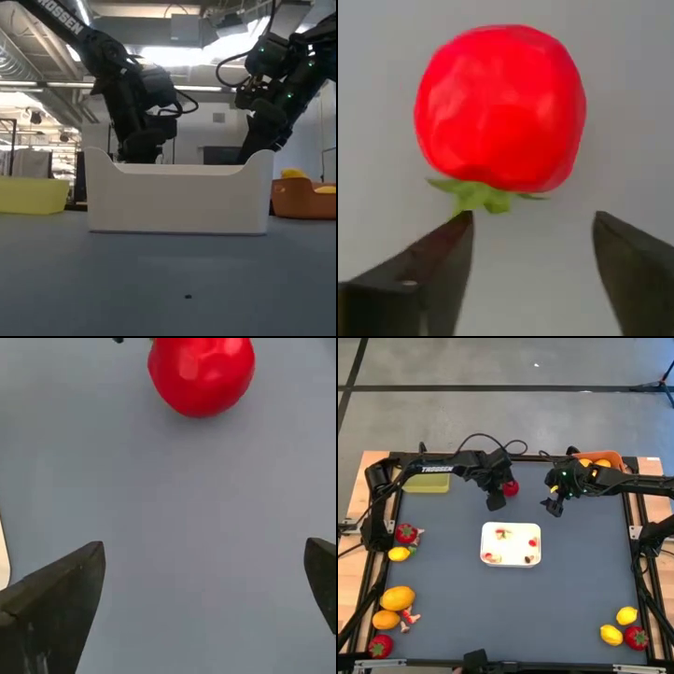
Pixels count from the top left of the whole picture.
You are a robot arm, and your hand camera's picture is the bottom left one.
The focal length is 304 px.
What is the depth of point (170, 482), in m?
0.21
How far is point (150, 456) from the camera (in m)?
0.22
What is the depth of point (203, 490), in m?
0.21
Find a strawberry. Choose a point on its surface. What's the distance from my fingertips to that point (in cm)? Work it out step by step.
Where the fingertips would meet: pixel (200, 557), depth ≈ 10.9 cm
Strawberry: pixel (202, 373), depth ≈ 18.0 cm
Forward = object depth - fingertip depth = 18.0 - 10.9 = 7.1 cm
Right of the fingertips ≈ 0.8 cm
Down from the fingertips ≈ -9.7 cm
Total distance = sqrt(forward^2 + right^2 + down^2) = sqrt(7.1^2 + 0.8^2 + (-9.7)^2) = 12.0 cm
